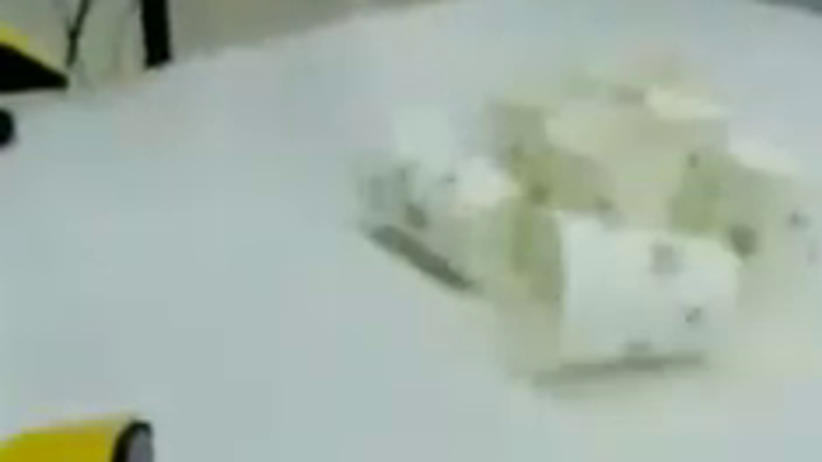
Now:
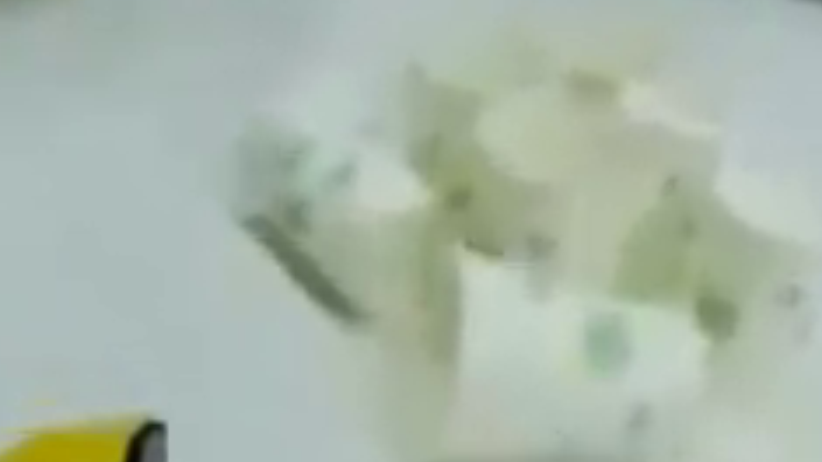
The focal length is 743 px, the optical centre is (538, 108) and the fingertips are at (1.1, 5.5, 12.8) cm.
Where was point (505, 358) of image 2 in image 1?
[596, 285]
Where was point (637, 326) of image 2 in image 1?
[686, 251]
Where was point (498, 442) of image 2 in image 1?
[592, 350]
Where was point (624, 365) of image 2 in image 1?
[680, 275]
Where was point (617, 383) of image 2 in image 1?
[676, 289]
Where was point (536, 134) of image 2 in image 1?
[589, 130]
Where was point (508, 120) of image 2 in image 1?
[568, 123]
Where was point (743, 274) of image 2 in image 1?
[758, 210]
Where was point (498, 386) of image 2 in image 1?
[591, 309]
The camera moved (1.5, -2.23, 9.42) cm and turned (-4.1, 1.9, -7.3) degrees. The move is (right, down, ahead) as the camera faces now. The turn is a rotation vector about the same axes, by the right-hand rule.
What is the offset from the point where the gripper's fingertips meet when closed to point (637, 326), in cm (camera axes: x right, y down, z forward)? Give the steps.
In image 1: (686, 251)
Lens distortion: small
With the camera's turn undone = (686, 251) rotated by (4.1, -1.9, 7.3) degrees = (643, 212)
Shift in y = 212 - 326 = -114 px
Pixels from centre = 212 - 108 = 104 px
Depth = (focal length * move down - pixels from centre * move ahead) / shift = (743 * (-2.23) - 104 * 9.42) / (-114) = (-1656.89 - 979.68) / (-114) = -2636.57 / (-114) = 23.1 cm
Right of the camera ~ 3.2 cm
Down from the camera ~ 7.1 cm
From the fingertips = (right, down, depth) - fingertips = (3.2, 7.1, 23.1) - (1.1, 5.5, 12.8) = (2.1, 1.6, 10.3) cm
If I closed now, would that point be between the fingertips? no
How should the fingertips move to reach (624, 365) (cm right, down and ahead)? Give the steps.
In image 1: (680, 275)
Lens distortion: small
With the camera's turn undone = (680, 275) rotated by (4.1, -1.9, 7.3) degrees = (634, 234)
Shift in y = 234 - 365 = -131 px
Pixels from centre = 234 - 108 = 126 px
Depth = (focal length * move down - pixels from centre * move ahead) / shift = (743 * (-2.23) - 126 * 9.42) / (-131) = (-1656.89 - 1186.92) / (-131) = -2843.81 / (-131) = 21.7 cm
Right of the camera ~ 2.6 cm
Down from the camera ~ 7.9 cm
From the fingertips = (right, down, depth) - fingertips = (2.6, 7.9, 21.7) - (1.1, 5.5, 12.8) = (1.5, 2.4, 8.9) cm
If I closed now, would that point be between the fingertips? no
